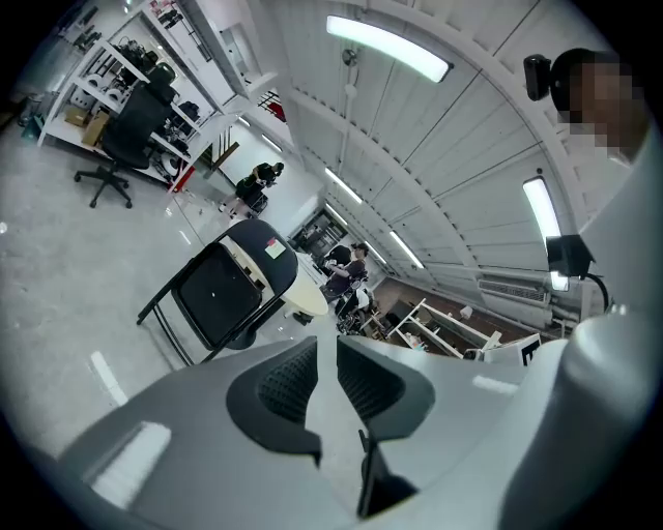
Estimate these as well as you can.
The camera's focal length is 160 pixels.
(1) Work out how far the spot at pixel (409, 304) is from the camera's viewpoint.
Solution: Estimated at 4044 millimetres.
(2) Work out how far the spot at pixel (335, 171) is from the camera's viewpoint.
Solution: Estimated at 4044 millimetres.
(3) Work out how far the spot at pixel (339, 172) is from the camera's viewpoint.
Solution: Estimated at 3849 millimetres.
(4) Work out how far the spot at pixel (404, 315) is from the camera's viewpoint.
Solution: Estimated at 3863 millimetres.
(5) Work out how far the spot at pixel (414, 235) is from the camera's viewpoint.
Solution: Estimated at 3451 millimetres.
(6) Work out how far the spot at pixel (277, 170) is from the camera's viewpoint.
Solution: Estimated at 3254 millimetres.
